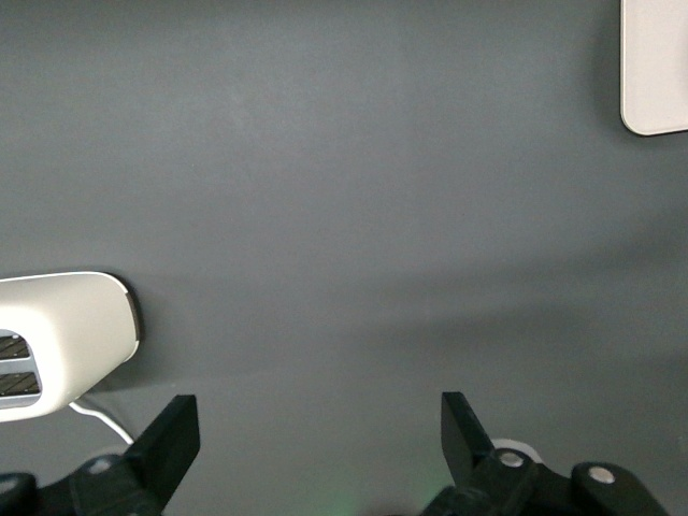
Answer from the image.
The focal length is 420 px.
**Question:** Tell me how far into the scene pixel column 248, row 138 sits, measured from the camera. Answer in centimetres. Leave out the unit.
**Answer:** 53.6

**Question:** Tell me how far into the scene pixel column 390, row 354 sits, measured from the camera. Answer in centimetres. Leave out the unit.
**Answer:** 59.6

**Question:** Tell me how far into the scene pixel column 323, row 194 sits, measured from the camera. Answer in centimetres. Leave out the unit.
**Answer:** 55.0

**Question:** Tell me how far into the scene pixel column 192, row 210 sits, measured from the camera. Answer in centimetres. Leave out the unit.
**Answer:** 55.6

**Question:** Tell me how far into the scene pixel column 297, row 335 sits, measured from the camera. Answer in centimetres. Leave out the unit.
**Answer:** 59.2

